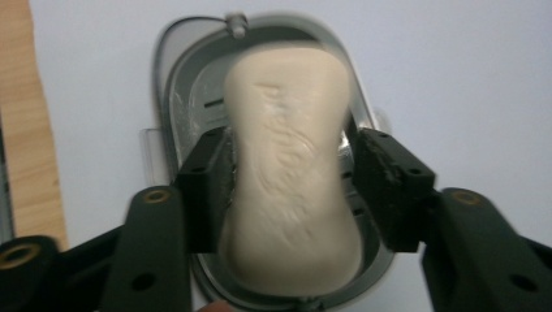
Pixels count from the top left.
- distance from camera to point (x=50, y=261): 5.4 centimetres
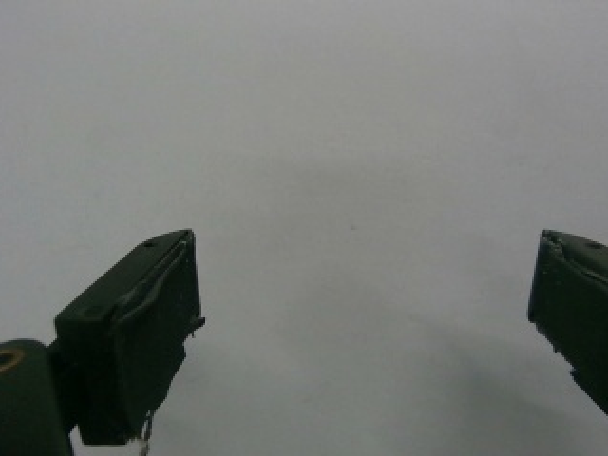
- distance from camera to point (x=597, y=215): 14.6 centimetres
